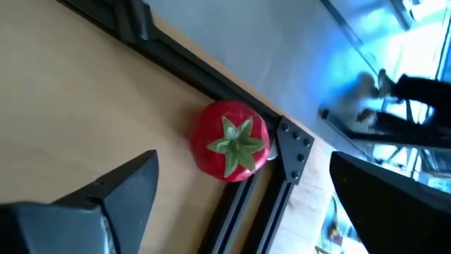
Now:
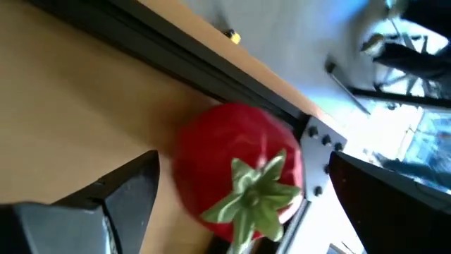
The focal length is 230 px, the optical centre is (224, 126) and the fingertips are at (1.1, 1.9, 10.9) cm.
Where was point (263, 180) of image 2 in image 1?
[241, 136]
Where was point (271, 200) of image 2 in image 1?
[247, 148]
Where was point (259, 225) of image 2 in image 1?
[241, 161]
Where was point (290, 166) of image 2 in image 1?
[258, 128]
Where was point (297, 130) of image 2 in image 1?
[274, 126]
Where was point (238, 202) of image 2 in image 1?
[227, 146]
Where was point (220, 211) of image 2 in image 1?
[217, 145]
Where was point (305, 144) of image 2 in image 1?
[280, 135]
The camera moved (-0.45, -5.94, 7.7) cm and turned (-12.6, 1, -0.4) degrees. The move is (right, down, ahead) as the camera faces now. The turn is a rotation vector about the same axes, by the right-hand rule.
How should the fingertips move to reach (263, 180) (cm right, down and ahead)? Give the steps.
Same point in image 1: (241, 136)
Lens distortion: small
With the camera's turn undone = (241, 136) rotated by (12.6, -1, 0.4) degrees = (237, 85)
Parallax in y = 85 - 180 = -95 px
Pixels from centre = 85 - 126 = -41 px
Depth = (focal length * move down - pixels from centre * move ahead) / parallax = (230 * (-5.94) - (-41) * 7.7) / (-95) = (-1366.2 - (-315.7)) / (-95) = -1050.5 / (-95) = 11.1 cm
Right of the camera = (x - centre x) * depth / focal length = (263 - 224) * 11.1 / 230 = 1.9 cm
Down from the camera = (y - centre y) * depth / focal length = (180 - 126) * 11.1 / 230 = 2.6 cm
Offset = (right, down, depth) - fingertips = (1.9, 2.6, 11.1) - (1.1, 1.9, 10.9) = (0.8, 0.7, 0.2) cm
Between the fingers? yes
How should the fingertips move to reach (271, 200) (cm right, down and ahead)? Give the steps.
Same point in image 1: (247, 148)
Lens distortion: small
With the camera's turn undone = (247, 148) rotated by (12.6, -1, 0.4) degrees = (243, 97)
Parallax in y = 97 - 200 = -103 px
Pixels from centre = 97 - 126 = -29 px
Depth = (focal length * move down - pixels from centre * move ahead) / parallax = (230 * (-5.94) - (-29) * 7.7) / (-103) = (-1366.2 - (-223.3)) / (-103) = -1142.9 / (-103) = 11.1 cm
Right of the camera = (x - centre x) * depth / focal length = (271 - 224) * 11.1 / 230 = 2.3 cm
Down from the camera = (y - centre y) * depth / focal length = (200 - 126) * 11.1 / 230 = 3.6 cm
Offset = (right, down, depth) - fingertips = (2.3, 3.6, 11.1) - (1.1, 1.9, 10.9) = (1.2, 1.7, 0.2) cm
Between the fingers? maybe
